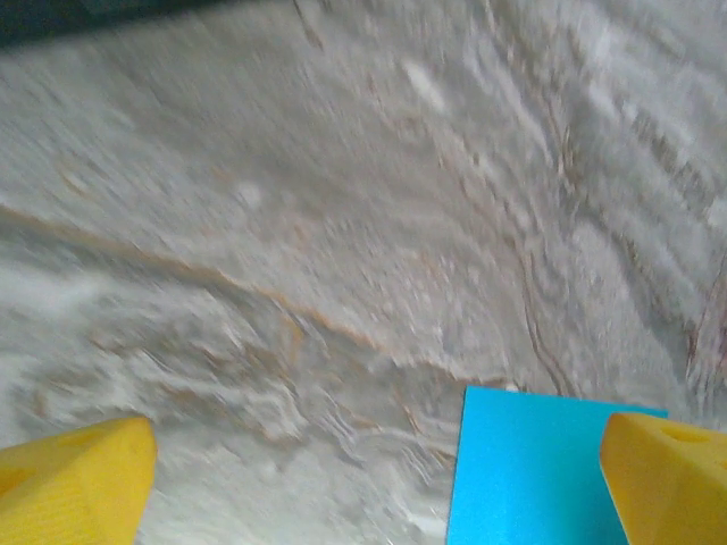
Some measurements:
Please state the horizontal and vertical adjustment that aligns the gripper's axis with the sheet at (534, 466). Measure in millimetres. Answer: right: 93, down: 140
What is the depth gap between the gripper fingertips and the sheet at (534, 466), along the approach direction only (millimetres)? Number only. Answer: 116
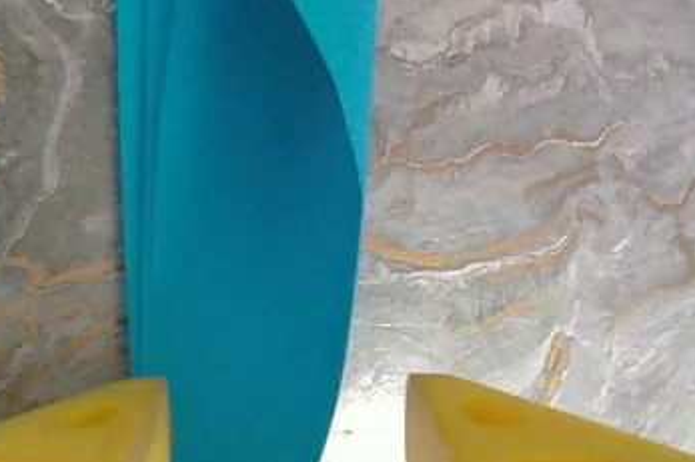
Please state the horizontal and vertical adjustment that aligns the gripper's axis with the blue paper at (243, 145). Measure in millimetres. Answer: left: 6, up: 18
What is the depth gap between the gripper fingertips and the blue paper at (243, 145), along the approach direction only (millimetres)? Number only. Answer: 37
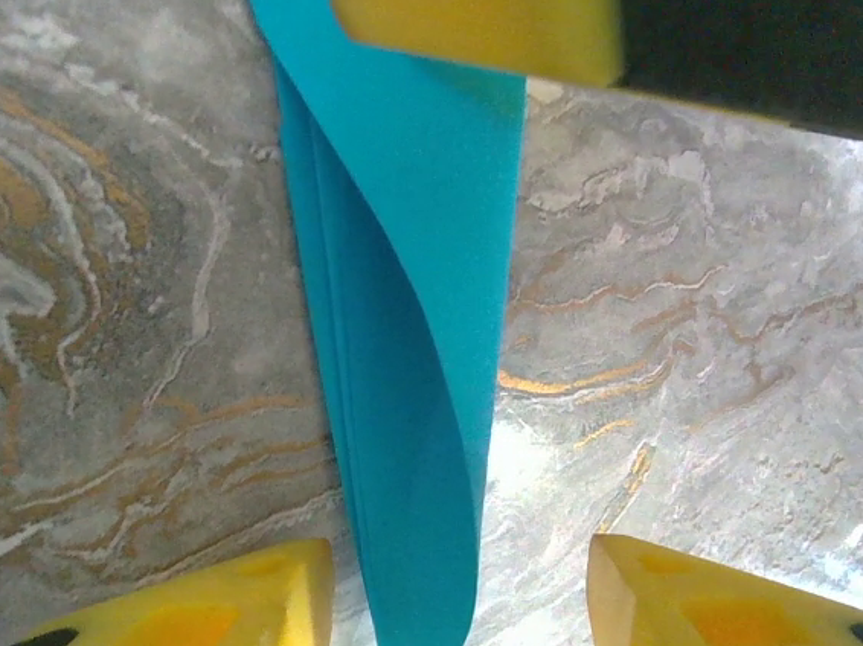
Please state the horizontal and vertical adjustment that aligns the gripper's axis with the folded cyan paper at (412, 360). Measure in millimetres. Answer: left: 8, up: 26
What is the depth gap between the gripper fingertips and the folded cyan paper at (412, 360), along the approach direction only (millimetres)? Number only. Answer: 20
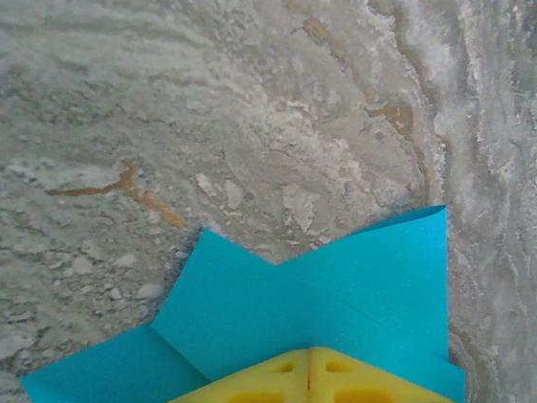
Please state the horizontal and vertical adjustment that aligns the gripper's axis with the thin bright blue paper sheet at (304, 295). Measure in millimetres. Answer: left: 0, up: 20
